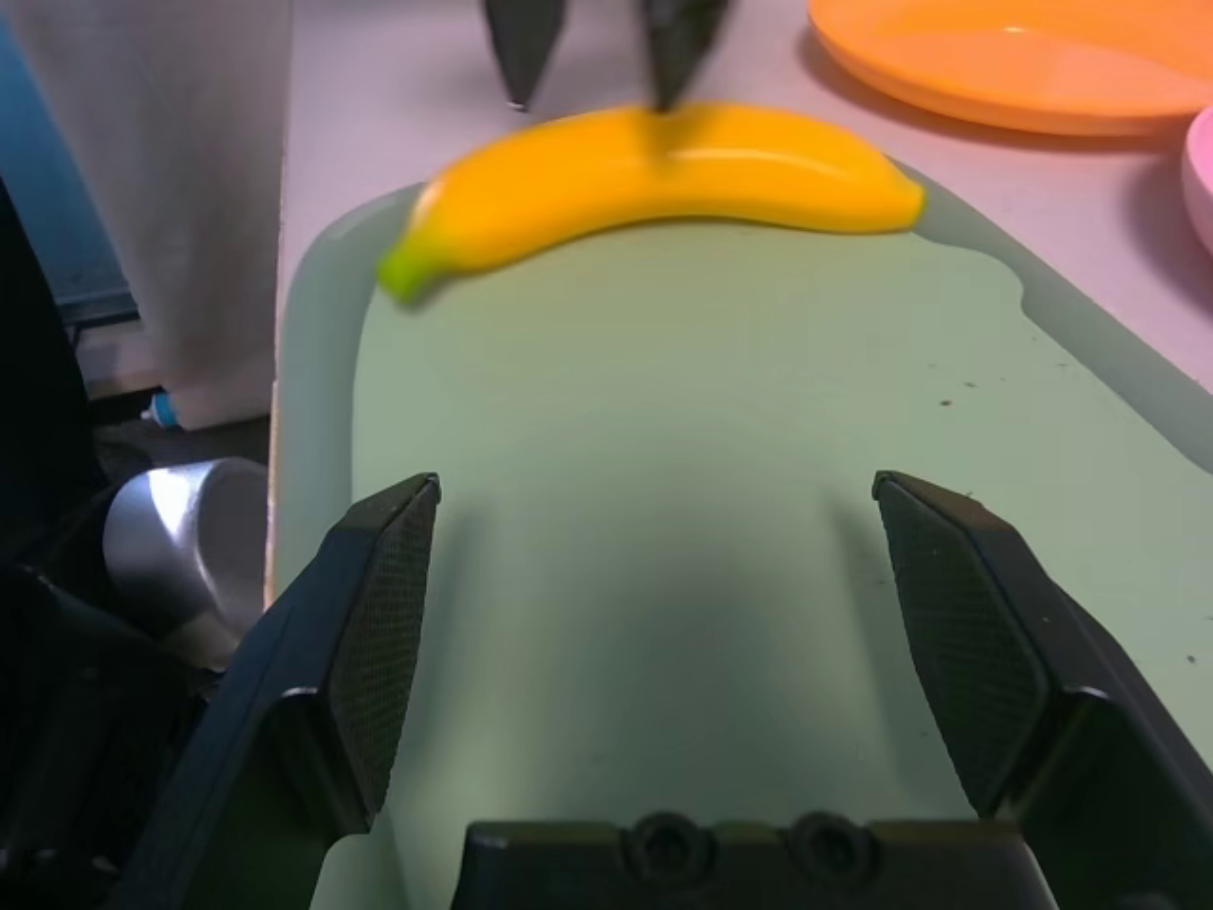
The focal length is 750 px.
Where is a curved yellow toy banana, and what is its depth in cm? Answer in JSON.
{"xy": [558, 181], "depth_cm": 22.0}
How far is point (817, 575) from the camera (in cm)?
15.1
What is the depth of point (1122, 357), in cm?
18.4
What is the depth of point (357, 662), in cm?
8.8
